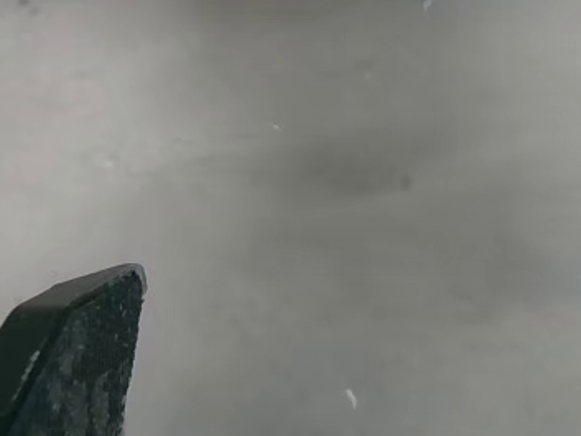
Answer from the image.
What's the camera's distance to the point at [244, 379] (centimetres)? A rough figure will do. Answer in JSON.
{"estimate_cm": 13}

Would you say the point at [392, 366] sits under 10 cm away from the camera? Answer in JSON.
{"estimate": false}

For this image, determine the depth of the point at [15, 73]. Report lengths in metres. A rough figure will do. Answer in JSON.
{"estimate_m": 0.14}

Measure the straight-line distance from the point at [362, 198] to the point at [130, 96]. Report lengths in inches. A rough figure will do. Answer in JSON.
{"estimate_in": 2}

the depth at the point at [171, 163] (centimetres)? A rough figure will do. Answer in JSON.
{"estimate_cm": 14}

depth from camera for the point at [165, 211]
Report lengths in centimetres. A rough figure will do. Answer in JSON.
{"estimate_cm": 14}

